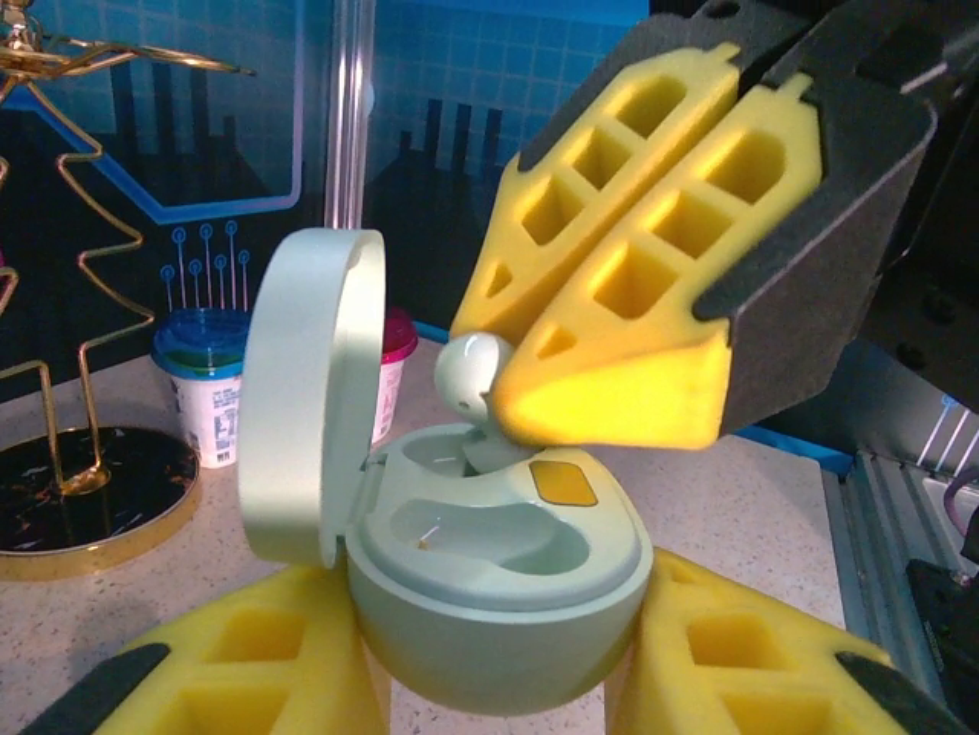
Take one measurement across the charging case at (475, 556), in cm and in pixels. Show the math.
Actual span ≈ 5.5 cm
Edge pixels: (251, 325), (597, 683)
Span in the image = √((597 − 251)² + (683 − 325)²) = 498 px
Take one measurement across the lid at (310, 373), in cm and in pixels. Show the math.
Actual span ≈ 3.6 cm
Edge pixels: (290, 561), (327, 230)
Span in the image = √((327 − 290)² + (561 − 230)²) = 333 px
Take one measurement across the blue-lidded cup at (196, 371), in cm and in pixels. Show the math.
Actual span ≈ 11.0 cm
Edge pixels: (190, 444), (203, 308)
Span in the image = √((203 − 190)² + (444 − 308)²) = 137 px
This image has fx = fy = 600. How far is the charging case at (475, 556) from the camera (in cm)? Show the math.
Depth = focal length × actual span / span in the image = 600 × 5.5 / 498 = 6.6 cm
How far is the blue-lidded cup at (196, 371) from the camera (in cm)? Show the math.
Depth = focal length × actual span / span in the image = 600 × 11.0 / 137 = 48.2 cm
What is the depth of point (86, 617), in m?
0.343
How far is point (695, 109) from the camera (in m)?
0.093
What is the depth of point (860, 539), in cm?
54.7
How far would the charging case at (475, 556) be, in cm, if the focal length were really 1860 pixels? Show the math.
Depth = focal length × actual span / span in the image = 1860 × 5.5 / 498 = 20.5 cm
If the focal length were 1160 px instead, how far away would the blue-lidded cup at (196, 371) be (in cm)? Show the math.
Depth = focal length × actual span / span in the image = 1160 × 11.0 / 137 = 93.1 cm
